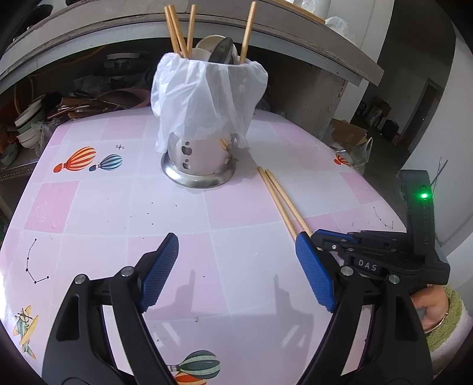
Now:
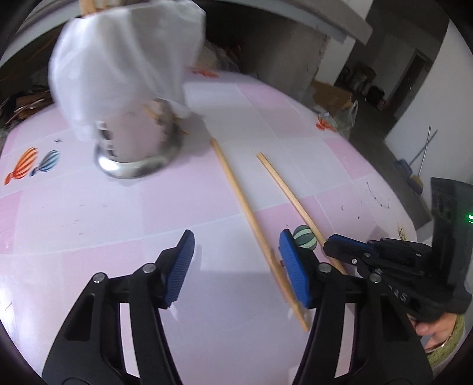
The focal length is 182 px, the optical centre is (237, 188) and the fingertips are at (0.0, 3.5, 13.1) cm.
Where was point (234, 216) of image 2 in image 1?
[274, 222]
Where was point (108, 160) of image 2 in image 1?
[175, 170]
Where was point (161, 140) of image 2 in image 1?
[224, 163]
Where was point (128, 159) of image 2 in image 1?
[195, 173]
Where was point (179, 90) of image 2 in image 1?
[246, 129]
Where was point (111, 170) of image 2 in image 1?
[176, 178]
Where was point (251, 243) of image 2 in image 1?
[287, 242]
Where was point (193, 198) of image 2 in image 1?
[246, 208]
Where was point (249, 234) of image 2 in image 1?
[287, 235]
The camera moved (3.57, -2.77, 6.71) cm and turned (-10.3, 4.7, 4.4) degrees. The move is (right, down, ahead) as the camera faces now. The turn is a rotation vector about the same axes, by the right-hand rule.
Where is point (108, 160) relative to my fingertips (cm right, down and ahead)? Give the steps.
Match in image 1: (175, 170)
Lens distortion: too large to triangulate
Depth ≈ 16.1 cm
Right of the camera ≈ -14.2 cm
Down from the camera ≈ -3.1 cm
Offset = (right, down, depth) − fingertips = (-14.2, -3.1, 16.1) − (0.0, 3.5, 13.1) = (-14.2, -6.6, 3.0) cm
Between the fingers? no
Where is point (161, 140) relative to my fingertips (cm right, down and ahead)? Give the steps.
Match in image 1: (224, 163)
Lens distortion: too large to triangulate
Depth ≈ 17.7 cm
Right of the camera ≈ -8.1 cm
Down from the camera ≈ -5.0 cm
Offset = (right, down, depth) − fingertips = (-8.1, -5.0, 17.7) − (0.0, 3.5, 13.1) = (-8.1, -8.5, 4.6) cm
Between the fingers? no
